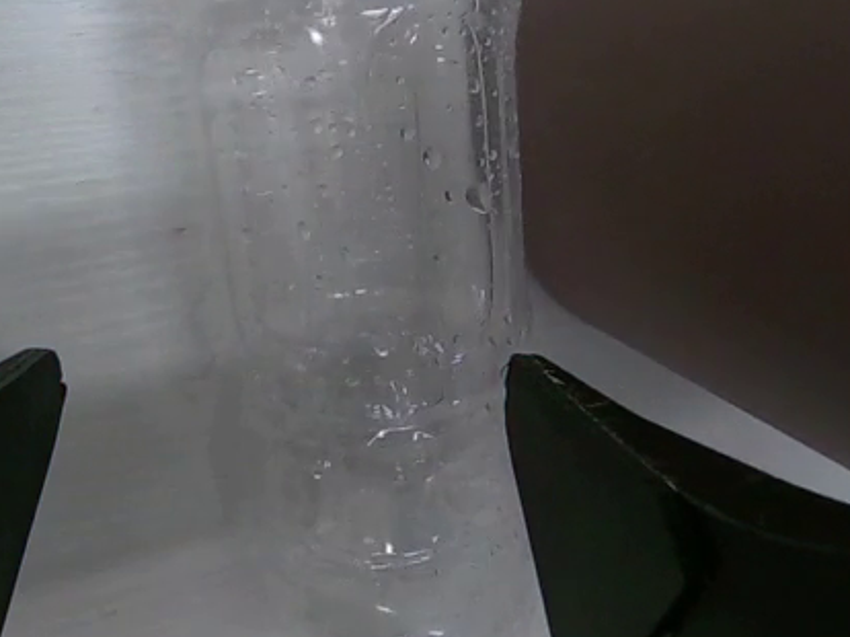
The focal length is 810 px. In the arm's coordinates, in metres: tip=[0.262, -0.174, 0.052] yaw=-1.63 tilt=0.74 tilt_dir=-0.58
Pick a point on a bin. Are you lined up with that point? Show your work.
Bin: at (754, 128)
Spot straight below the gripper: (209, 310)
Offset right in the picture ≈ 0.069 m
Offset up in the picture ≈ 0.045 m
Picture right, in the arm's axes = (cos(yaw), sin(yaw)) = (cos(-1.63), sin(-1.63)) = (-0.059, -0.998)
Picture up, in the arm's axes = (-sin(yaw), cos(yaw)) = (0.998, -0.059)
Move = offset right × picture right + offset up × picture up = 0.069 × (-0.059, -0.998) + 0.045 × (0.998, -0.059) = (0.041, -0.072) m
New position = tip + move = (0.262, -0.174) + (0.041, -0.072) = (0.303, -0.246) m
Distance to move = √(0.041² + (-0.072)²) = 0.083 m
Lined up (within 0.02 m)? 0.083 ≥ 0.02, so no
